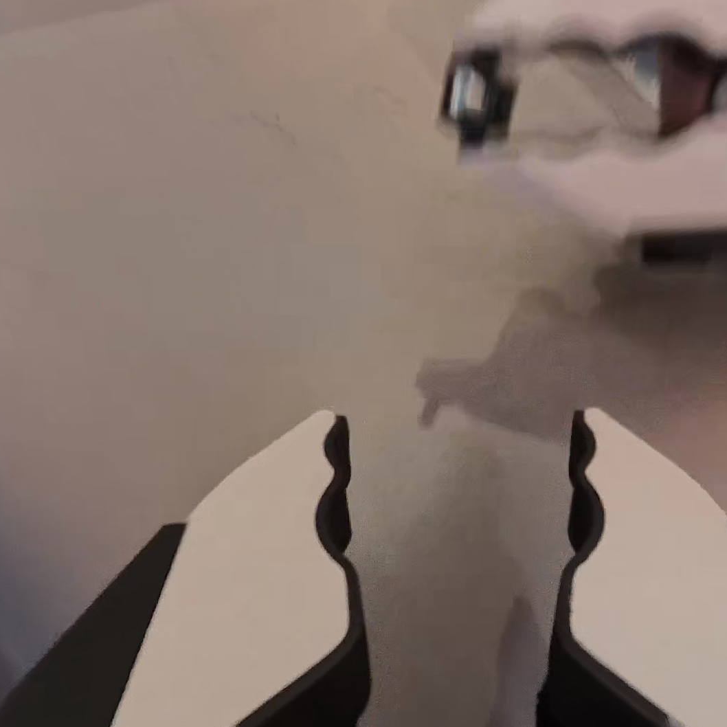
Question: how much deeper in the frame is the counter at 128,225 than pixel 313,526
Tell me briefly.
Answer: 17.6 cm, approximately.

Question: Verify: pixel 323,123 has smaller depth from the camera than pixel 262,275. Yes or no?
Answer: no

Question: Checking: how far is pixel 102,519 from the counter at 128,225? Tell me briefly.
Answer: Just about 12.8 cm.

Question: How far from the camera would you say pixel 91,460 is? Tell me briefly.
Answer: 20.7 cm or so.

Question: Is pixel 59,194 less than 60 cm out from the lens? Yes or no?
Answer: yes

